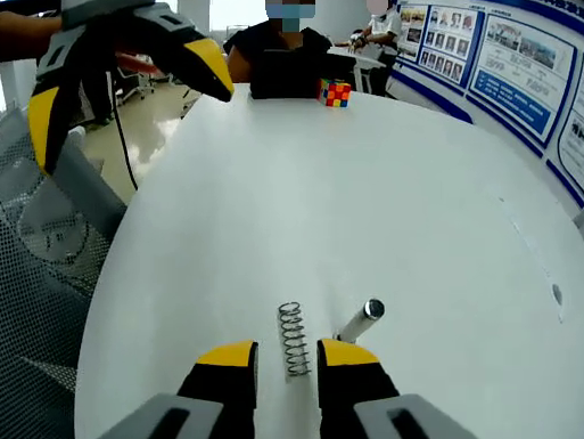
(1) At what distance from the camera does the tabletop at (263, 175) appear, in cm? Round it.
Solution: 28 cm
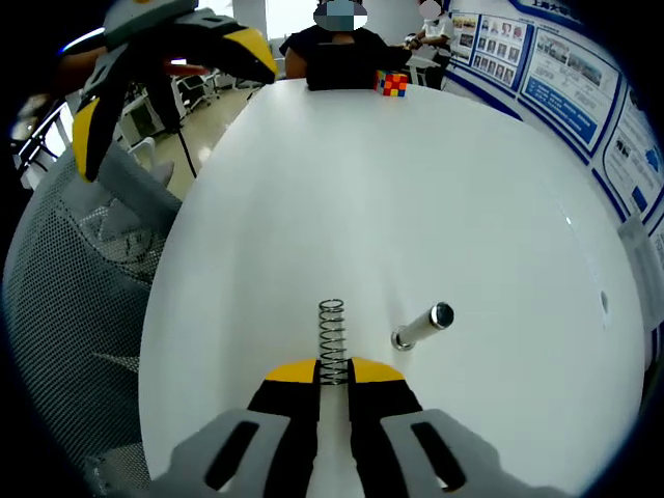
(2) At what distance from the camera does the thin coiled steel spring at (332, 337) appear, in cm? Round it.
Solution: 13 cm
